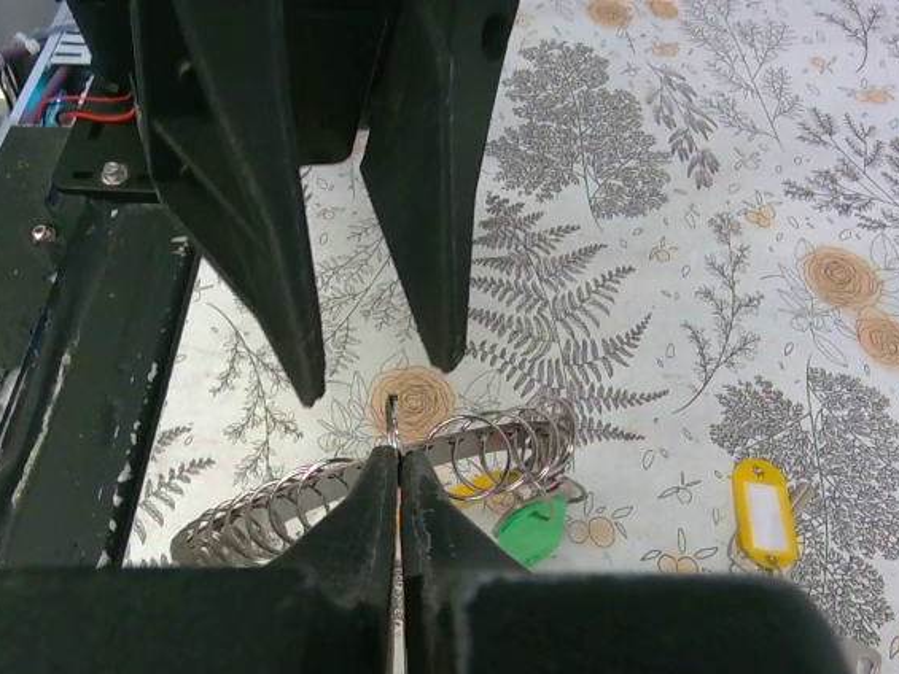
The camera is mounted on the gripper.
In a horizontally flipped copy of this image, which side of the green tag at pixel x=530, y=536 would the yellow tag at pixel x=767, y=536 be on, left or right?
Left.
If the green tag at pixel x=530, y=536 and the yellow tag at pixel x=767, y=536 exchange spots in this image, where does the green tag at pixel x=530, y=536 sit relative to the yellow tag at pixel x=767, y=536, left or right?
Right.
